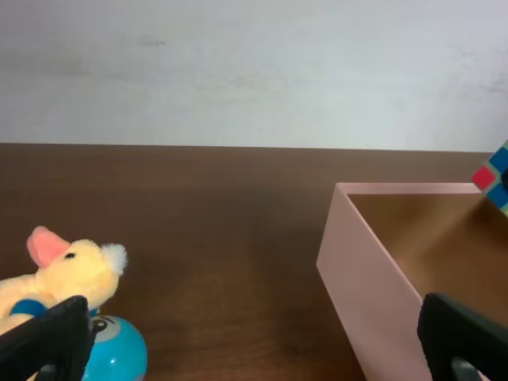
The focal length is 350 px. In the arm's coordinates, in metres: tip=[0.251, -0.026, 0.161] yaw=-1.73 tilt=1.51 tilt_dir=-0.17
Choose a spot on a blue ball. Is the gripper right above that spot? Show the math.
Blue ball: pixel (118, 359)
Going straight down, the gripper lands: below the picture
Error right in the picture ≈ -0.073 m
Error up in the picture ≈ 0.064 m
Picture right, in the arm's axes = (cos(yaw), sin(yaw)) = (cos(-1.73), sin(-1.73)) = (-0.159, -0.987)
Picture up, in the arm's axes = (-sin(yaw), cos(yaw)) = (0.987, -0.159)
Move = error right × picture right + error up × picture up = -0.073 × (-0.159, -0.987) + 0.064 × (0.987, -0.159) = (0.075, 0.062) m
Target = tip + move = (0.251, -0.026) + (0.075, 0.062) = (0.326, 0.036) m
Length of the move = √(0.075² + 0.062²) = 0.097 m
Lined up (within 0.02 m)? 0.097 ≥ 0.02, so no
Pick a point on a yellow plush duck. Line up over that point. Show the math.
Yellow plush duck: pixel (80, 265)
Going straight down, the gripper lands: below the picture
Error right in the picture ≈ -0.114 m
Error up in the picture ≈ 0.115 m
Picture right, in the arm's axes = (cos(yaw), sin(yaw)) = (cos(-1.73), sin(-1.73)) = (-0.159, -0.987)
Picture up, in the arm's axes = (-sin(yaw), cos(yaw)) = (0.987, -0.159)
Move = error right × picture right + error up × picture up = -0.114 × (-0.159, -0.987) + 0.115 × (0.987, -0.159) = (0.132, 0.094) m
Target = tip + move = (0.251, -0.026) + (0.132, 0.094) = (0.383, 0.068) m
Length of the move = √(0.132² + 0.094²) = 0.162 m
Already lined up (within 0.02 m)? 0.162 ≥ 0.02, so no
